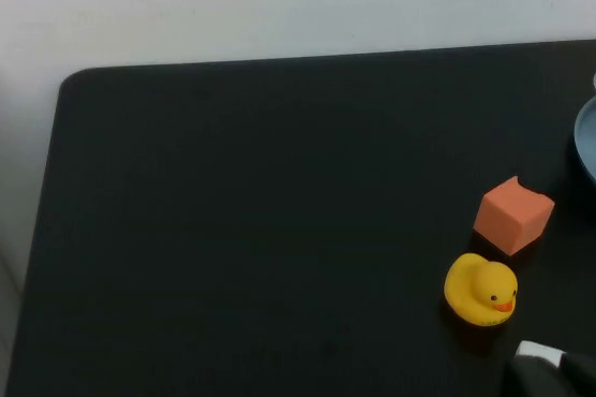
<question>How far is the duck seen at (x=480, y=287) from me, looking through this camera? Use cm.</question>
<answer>approximately 44.2 centimeters</answer>
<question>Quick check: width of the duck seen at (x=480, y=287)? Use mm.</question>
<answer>approximately 49 millimeters</answer>
